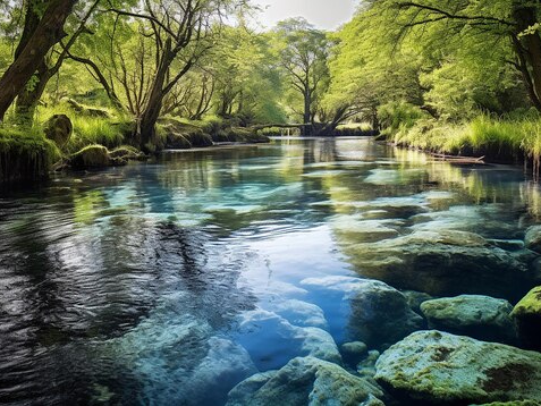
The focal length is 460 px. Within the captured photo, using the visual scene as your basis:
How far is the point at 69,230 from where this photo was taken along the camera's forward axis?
701cm

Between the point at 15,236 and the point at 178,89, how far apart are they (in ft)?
116

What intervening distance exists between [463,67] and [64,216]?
46.1ft

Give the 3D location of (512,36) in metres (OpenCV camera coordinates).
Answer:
(7.09, -4.88, 13.08)

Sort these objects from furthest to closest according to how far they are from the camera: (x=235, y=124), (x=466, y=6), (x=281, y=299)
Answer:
(x=235, y=124)
(x=466, y=6)
(x=281, y=299)

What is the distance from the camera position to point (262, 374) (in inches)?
120

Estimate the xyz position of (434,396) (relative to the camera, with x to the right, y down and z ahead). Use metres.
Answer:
(0.96, 1.13, 2.63)

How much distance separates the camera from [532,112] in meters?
15.5

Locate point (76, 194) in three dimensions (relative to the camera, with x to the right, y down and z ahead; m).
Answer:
(-4.34, -0.19, 10.53)

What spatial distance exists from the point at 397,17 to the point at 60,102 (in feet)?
47.6

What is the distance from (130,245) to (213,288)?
2.08 m

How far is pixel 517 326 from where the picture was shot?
11.2 ft

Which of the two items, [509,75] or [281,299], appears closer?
[281,299]

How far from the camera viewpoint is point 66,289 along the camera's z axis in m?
4.48

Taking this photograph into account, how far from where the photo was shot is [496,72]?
624 inches

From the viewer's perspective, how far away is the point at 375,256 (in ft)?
17.6

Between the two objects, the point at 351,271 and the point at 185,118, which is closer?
the point at 351,271

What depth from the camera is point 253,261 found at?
17.8 feet

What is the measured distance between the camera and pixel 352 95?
32.9 m

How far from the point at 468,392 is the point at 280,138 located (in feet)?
158

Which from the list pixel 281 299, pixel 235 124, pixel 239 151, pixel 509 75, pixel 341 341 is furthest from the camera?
pixel 235 124

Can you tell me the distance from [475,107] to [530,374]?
64.7ft

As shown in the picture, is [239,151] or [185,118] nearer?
[239,151]
